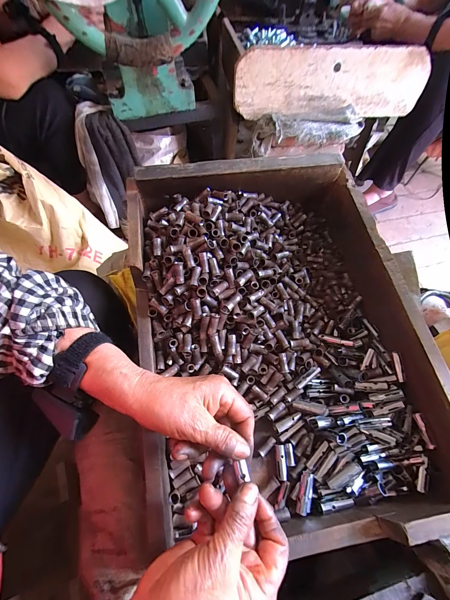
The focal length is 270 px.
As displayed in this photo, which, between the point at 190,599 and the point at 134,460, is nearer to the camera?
the point at 190,599

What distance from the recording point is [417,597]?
0.257 metres

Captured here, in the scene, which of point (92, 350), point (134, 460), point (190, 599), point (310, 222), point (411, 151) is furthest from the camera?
point (411, 151)

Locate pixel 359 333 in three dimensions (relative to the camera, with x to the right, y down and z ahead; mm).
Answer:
(186, 47, 379)

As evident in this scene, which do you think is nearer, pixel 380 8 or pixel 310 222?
pixel 310 222

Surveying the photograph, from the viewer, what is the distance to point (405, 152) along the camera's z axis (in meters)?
0.881

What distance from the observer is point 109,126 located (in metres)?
0.694

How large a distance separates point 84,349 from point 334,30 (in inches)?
52.91

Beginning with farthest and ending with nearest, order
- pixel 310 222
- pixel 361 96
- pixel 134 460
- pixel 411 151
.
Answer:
pixel 411 151, pixel 361 96, pixel 310 222, pixel 134 460

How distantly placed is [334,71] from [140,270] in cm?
73.0

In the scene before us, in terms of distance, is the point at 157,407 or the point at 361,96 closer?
the point at 157,407

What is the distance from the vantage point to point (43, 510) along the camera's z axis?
56.7 centimetres

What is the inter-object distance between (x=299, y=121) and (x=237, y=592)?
87.7 cm

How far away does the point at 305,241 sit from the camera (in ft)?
1.436

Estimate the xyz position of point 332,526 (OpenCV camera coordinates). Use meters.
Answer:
(0.104, 0.221, 0.266)

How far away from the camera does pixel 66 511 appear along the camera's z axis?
1.850ft

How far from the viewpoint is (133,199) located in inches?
14.72

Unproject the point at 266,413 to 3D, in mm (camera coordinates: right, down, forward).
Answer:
(51, 142, 342)

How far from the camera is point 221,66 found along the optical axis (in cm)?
83.7

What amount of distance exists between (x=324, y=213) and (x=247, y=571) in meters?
0.476

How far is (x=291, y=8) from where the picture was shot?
91.5 centimetres

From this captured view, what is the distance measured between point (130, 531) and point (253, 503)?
0.516 feet

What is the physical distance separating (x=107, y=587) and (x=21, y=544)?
40.9 cm
